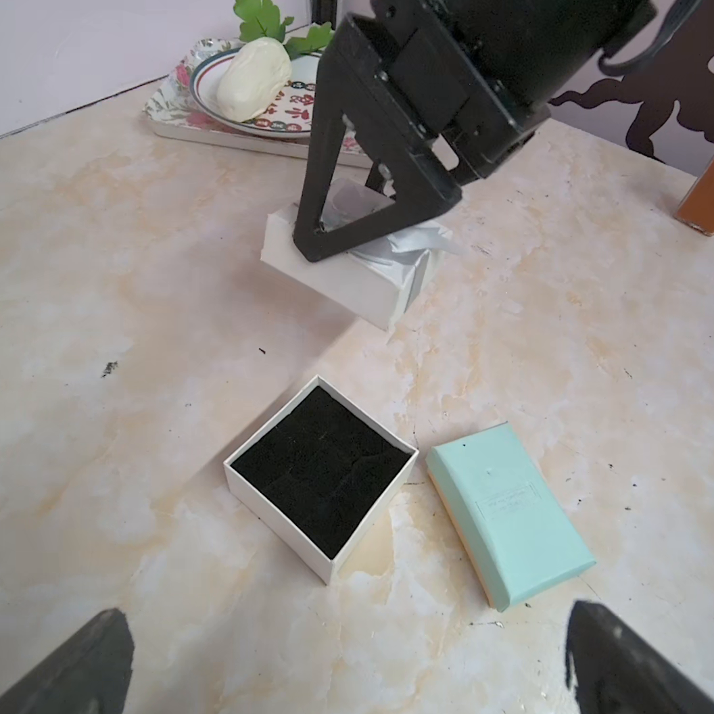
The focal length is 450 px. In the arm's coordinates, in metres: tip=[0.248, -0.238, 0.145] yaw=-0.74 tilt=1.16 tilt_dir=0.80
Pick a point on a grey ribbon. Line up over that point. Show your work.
Grey ribbon: pixel (416, 242)
Where the gripper would land: (325, 706)
Error right in the image ≈ 0.034 m
Error up in the image ≈ 0.154 m
Image right, in the arm's axes = (cos(yaw), sin(yaw)) = (cos(-0.74), sin(-0.74)) = (0.738, -0.674)
Image up, in the arm's axes = (-sin(yaw), cos(yaw)) = (0.674, 0.738)
Move = error right · image right + error up · image up = 0.034 · (0.738, -0.674) + 0.154 · (0.674, 0.738) = (0.129, 0.091) m
Target = tip + move = (0.248, -0.238) + (0.129, 0.091) = (0.377, -0.147) m
Distance to move = √(0.129² + 0.091²) = 0.158 m
Lined up before the move (within 0.02 m)? 0.158 ≥ 0.02, so no
